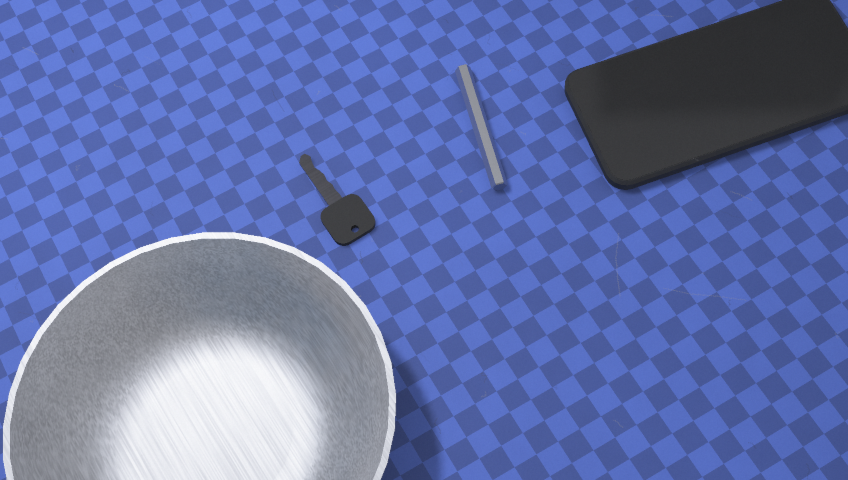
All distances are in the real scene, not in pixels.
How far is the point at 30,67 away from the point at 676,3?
1.162 ft

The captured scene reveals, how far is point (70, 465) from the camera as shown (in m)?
0.538

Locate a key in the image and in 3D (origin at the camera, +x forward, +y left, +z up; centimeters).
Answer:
(339,208), at (60.0, 4.3, 1.6)

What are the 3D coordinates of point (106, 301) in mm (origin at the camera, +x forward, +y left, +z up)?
(558, 149, -29)

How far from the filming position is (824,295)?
1.860 feet

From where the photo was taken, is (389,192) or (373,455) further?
(389,192)

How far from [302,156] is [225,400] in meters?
0.135

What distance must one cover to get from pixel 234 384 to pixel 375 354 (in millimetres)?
76

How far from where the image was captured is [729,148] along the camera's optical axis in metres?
0.596

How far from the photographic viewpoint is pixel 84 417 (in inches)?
21.67

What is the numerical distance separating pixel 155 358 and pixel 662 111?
0.281 m

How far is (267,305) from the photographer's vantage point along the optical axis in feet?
1.860

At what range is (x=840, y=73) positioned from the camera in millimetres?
609

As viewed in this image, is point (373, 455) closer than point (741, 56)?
Yes

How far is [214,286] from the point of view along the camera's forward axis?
0.569 m

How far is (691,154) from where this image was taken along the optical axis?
23.41 inches

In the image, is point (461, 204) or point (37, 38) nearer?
point (461, 204)

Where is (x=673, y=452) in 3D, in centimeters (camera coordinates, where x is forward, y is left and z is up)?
(53.9, -11.3, -9.6)
